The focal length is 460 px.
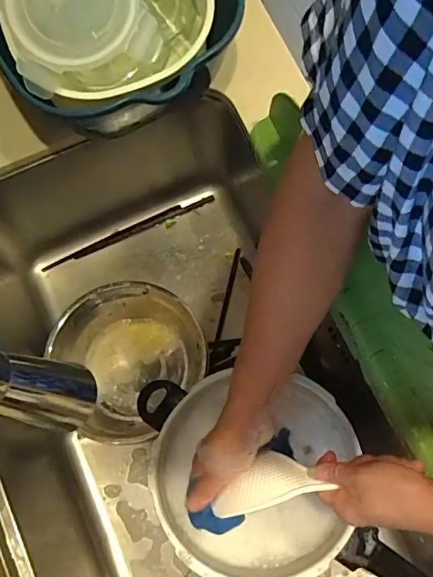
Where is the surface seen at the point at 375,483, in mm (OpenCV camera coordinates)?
(136, 171, 370)

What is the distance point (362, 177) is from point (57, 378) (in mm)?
219

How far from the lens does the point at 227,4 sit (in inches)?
20.06

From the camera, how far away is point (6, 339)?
2.085ft

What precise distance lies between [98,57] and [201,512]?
0.45m

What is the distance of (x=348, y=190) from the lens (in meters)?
0.31

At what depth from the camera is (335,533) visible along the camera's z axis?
0.48 metres

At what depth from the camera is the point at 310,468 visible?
42.4 centimetres

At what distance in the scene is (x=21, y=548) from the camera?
1.490 feet

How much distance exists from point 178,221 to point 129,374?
0.25 metres

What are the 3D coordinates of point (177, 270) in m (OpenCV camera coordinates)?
(-0.059, -0.016, 0.718)

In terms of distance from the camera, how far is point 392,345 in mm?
460

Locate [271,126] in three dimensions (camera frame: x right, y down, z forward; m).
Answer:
(0.062, -0.172, 0.544)

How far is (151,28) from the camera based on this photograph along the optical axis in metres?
0.47

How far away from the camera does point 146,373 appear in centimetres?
66.1
